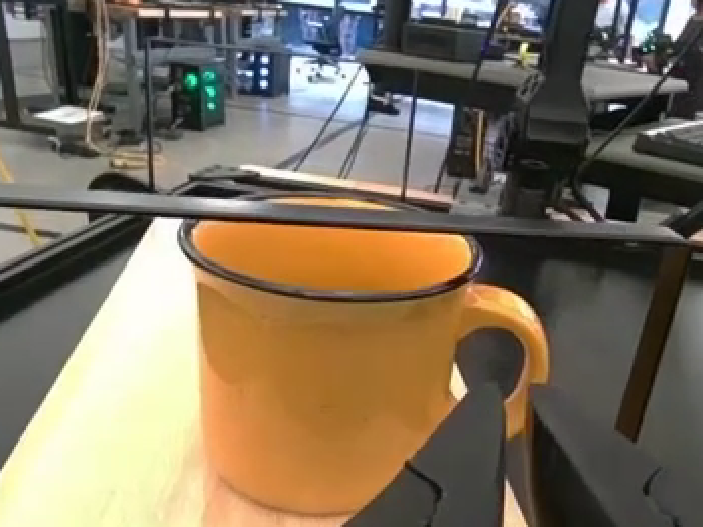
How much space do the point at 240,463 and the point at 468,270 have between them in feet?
0.36

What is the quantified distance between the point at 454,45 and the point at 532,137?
0.49 m

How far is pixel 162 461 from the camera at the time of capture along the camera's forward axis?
10.57 inches

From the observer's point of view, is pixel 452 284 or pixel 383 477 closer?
pixel 452 284

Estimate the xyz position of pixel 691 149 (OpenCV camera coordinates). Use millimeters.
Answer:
(461, -156, 835)

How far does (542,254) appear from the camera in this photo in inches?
25.32

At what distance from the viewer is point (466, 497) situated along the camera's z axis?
0.06m

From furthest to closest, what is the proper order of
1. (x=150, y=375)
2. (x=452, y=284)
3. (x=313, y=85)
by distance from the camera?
(x=313, y=85) → (x=150, y=375) → (x=452, y=284)

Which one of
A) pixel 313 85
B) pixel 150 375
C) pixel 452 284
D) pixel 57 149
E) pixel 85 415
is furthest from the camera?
pixel 313 85

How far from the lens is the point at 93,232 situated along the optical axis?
597 mm

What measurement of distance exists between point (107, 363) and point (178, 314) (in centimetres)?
6.2

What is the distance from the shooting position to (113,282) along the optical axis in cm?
53.1

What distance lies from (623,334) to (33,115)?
13.279ft

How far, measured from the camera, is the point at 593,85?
1.00 meters

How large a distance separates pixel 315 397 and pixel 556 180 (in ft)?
1.73

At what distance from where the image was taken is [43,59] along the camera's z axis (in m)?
4.11

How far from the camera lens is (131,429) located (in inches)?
11.32

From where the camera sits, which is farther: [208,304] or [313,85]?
[313,85]

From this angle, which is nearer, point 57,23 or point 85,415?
point 85,415

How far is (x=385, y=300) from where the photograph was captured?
0.20 metres

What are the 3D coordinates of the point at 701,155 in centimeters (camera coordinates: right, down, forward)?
(47.0, -14.7, 82.4)

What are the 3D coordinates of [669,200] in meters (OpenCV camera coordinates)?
(0.430, -0.087, 0.835)

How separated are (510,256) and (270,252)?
1.309 ft
